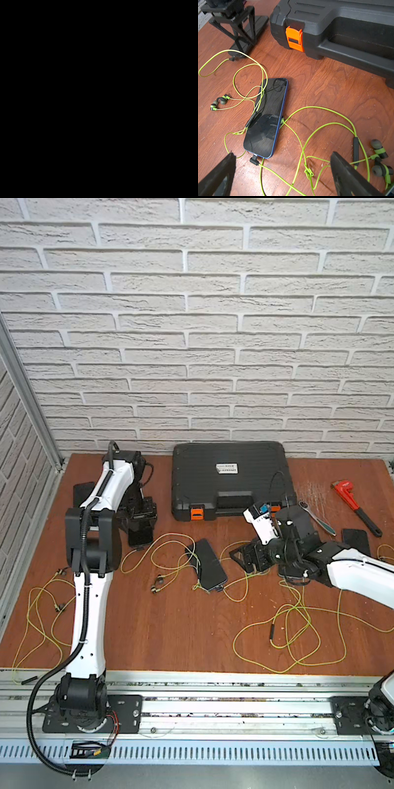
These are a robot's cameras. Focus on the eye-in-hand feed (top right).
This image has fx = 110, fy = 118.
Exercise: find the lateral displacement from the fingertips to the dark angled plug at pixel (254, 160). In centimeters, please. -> 5.1 cm left
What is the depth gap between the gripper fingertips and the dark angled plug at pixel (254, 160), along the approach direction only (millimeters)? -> Roughly 64 mm
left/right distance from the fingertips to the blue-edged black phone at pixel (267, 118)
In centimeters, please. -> 3.1 cm left
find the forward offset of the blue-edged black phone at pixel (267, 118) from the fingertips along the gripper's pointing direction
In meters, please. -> Roughly 0.107 m
